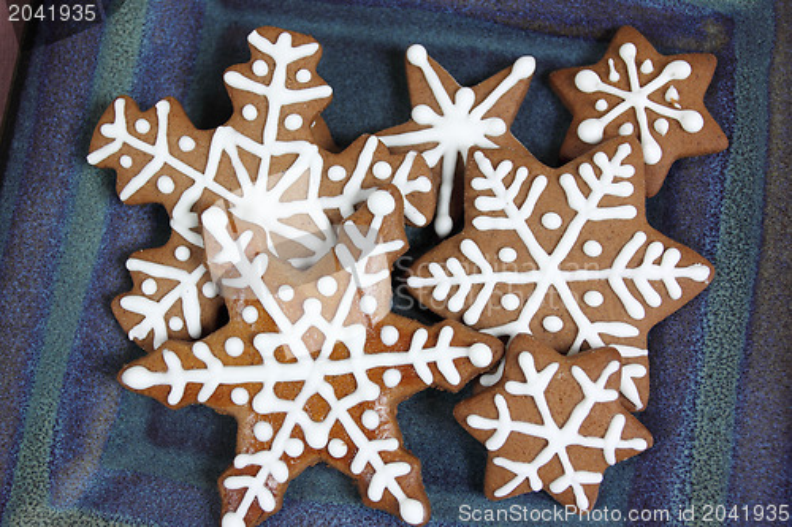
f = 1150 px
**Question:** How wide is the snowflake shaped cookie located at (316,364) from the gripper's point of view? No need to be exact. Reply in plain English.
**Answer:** 97 millimetres or so.

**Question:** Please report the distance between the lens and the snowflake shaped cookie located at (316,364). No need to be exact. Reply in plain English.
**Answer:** About 302 millimetres.

